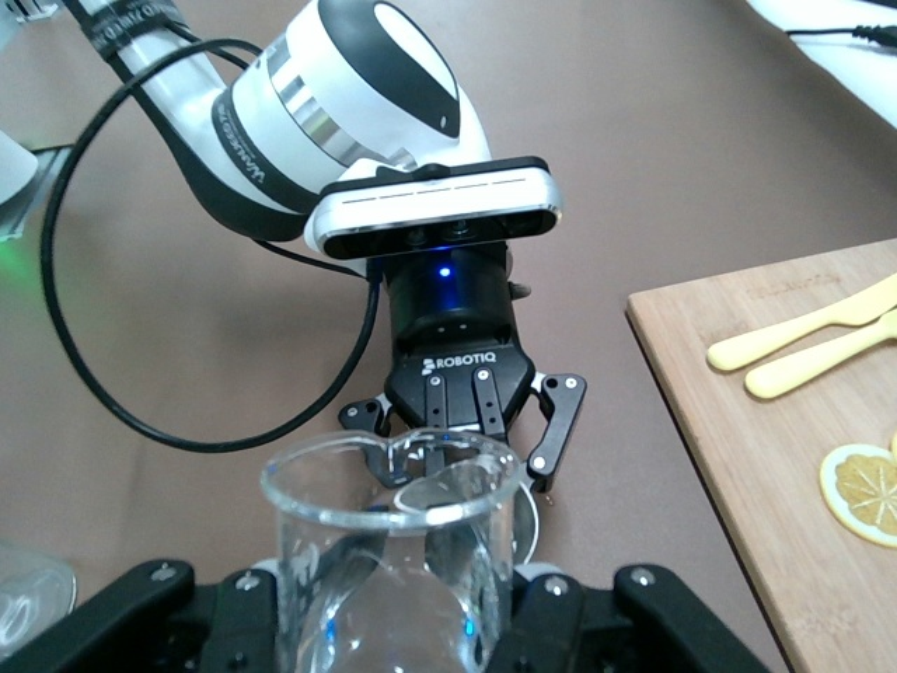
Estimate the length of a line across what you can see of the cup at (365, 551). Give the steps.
True size ≈ 4.6 cm
Edges: (279, 551), (510, 551)
Apparent size = 510 − 279 = 231 px
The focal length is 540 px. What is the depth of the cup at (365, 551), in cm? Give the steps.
Depth = focal length × true size ÷ apparent size = 540 × 4.6 ÷ 231 = 10.8 cm
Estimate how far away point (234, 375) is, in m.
0.45
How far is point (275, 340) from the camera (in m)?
0.47
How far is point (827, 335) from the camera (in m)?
0.37
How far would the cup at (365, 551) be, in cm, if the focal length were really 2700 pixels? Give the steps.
Depth = focal length × true size ÷ apparent size = 2700 × 4.6 ÷ 231 = 53.8 cm
